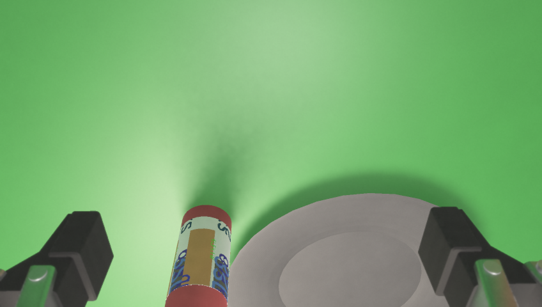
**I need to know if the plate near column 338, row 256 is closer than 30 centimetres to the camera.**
No

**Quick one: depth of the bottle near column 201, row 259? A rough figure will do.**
30 centimetres

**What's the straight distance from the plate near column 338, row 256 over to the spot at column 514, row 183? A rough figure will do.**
17 centimetres

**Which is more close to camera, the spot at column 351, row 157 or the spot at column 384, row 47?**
The spot at column 384, row 47

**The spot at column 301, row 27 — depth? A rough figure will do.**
27 centimetres

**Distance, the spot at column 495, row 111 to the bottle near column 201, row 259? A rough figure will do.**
25 centimetres

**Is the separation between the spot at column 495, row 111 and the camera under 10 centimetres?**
No

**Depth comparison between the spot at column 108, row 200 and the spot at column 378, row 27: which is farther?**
The spot at column 108, row 200

